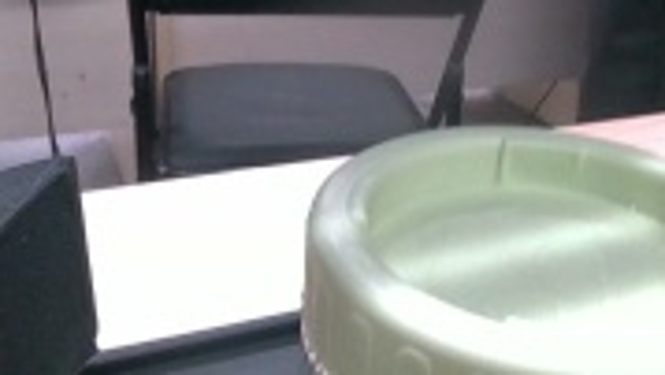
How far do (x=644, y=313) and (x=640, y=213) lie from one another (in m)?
0.034

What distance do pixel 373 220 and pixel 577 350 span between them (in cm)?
4.7

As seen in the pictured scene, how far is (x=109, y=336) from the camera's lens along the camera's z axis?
33.1cm

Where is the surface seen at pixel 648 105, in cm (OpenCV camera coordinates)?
(60.0, -15.5, 148.1)

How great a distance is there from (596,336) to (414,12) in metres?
0.942

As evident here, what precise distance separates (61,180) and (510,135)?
9.4 centimetres

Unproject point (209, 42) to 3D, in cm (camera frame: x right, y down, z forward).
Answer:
(-22.8, -27.5, 153.3)

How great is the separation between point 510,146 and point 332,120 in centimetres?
94.3

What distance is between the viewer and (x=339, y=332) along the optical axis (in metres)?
0.113

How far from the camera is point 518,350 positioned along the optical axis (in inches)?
3.86

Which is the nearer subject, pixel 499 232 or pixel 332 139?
pixel 499 232

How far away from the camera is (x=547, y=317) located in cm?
11.8

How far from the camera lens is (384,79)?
1.265 meters

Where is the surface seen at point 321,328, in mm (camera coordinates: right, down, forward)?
(-1, 20, 119)

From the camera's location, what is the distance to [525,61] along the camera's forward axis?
6.228 feet

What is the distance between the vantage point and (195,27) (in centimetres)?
151.2

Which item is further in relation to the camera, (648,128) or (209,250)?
(648,128)

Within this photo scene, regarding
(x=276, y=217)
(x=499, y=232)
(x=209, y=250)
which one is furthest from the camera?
(x=276, y=217)

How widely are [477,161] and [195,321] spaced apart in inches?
8.33

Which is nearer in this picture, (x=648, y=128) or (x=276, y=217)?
(x=276, y=217)

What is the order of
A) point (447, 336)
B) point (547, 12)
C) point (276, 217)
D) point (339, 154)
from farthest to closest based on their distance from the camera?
point (547, 12) → point (339, 154) → point (276, 217) → point (447, 336)

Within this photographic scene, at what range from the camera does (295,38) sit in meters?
1.594

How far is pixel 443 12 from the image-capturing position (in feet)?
3.324
